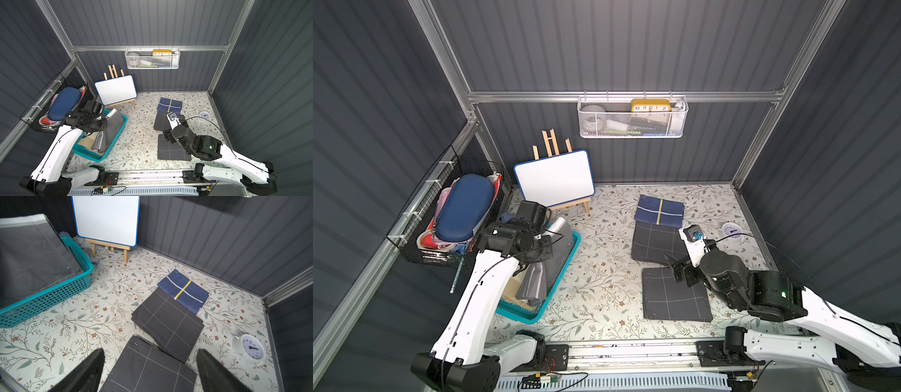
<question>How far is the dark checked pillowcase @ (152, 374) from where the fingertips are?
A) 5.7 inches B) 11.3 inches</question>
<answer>B)</answer>
